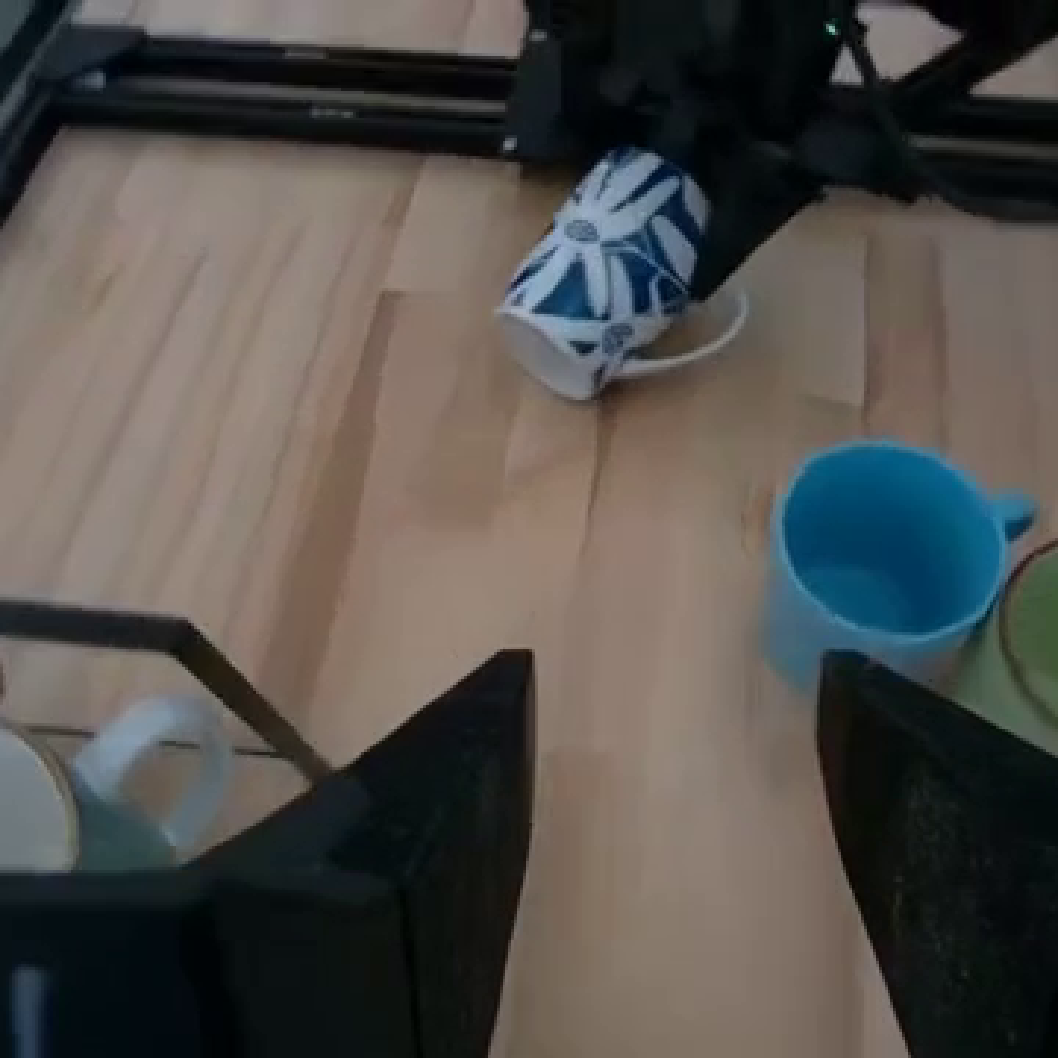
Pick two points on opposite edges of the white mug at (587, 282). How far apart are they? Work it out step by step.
Physical size ≈ 10.9 cm
Opposite edges: (497, 319), (699, 238)
Size in the image = √((699 − 497)² + (319 − 238)²) = 218 px
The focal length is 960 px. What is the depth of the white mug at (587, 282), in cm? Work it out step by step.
Depth = focal length × physical size ÷ size in the image = 960 × 10.9 ÷ 218 = 48.0 cm
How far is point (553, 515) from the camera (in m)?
0.482
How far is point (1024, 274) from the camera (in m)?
0.561
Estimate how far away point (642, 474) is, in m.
0.494
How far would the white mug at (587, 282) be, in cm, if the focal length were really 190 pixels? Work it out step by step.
Depth = focal length × physical size ÷ size in the image = 190 × 10.9 ÷ 218 = 9.5 cm
